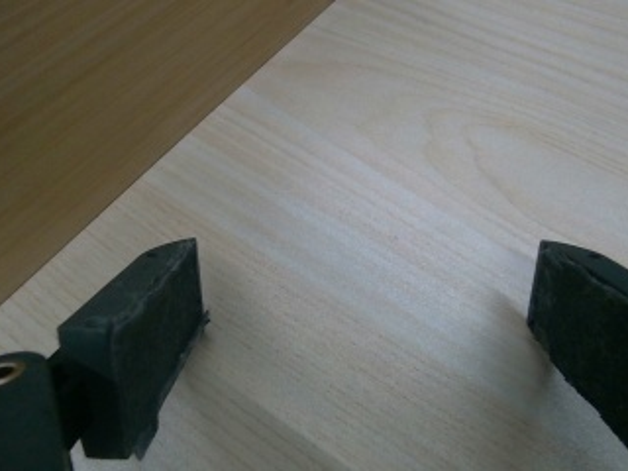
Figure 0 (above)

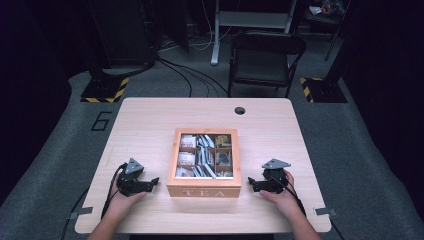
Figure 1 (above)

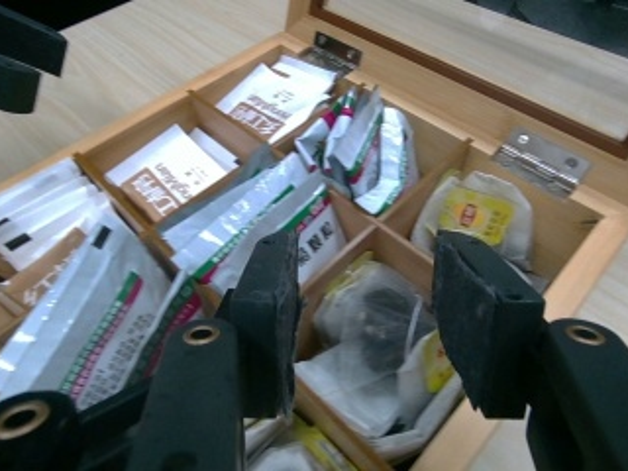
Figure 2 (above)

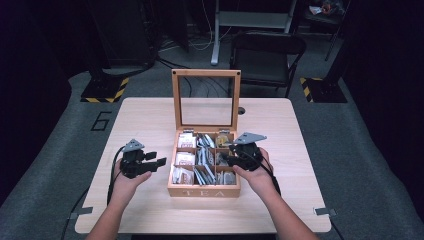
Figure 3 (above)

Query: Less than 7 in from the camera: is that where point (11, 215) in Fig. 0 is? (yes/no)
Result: Yes
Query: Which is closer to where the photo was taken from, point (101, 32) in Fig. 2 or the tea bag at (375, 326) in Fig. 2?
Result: Should be the tea bag at (375, 326) in Fig. 2.
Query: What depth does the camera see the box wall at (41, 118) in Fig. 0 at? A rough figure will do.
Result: 4 in from the camera.
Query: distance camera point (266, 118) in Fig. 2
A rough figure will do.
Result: Looks like 9 in.
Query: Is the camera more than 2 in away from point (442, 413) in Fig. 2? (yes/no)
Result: Yes
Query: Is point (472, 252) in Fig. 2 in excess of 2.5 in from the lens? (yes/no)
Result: Yes
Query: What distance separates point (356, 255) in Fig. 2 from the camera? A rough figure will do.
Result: The depth is 7 in.
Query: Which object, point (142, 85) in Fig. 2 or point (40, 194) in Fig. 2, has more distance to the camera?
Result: Point (142, 85) in Fig. 2 is farther.
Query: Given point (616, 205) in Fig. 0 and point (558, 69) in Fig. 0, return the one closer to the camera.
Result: Point (616, 205) in Fig. 0, it seems.
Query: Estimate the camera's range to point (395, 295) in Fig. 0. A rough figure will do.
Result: It's roughly 4 in from the lens.
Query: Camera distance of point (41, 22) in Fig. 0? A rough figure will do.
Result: Somewhere near 3 in.
